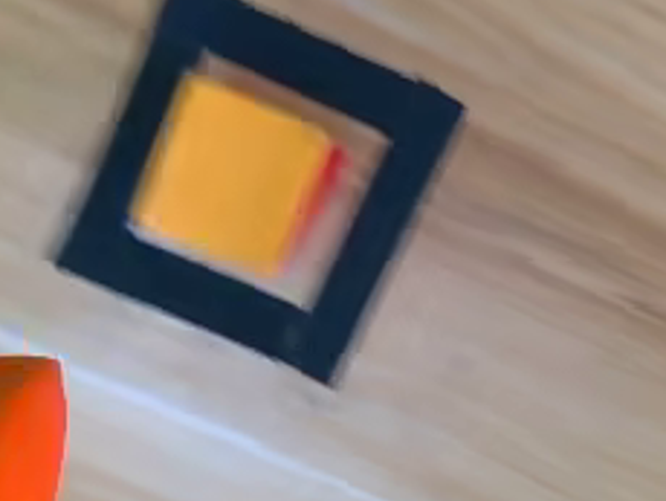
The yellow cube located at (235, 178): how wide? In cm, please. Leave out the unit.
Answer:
5.1
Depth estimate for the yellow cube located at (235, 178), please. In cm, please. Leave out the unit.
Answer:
35.1
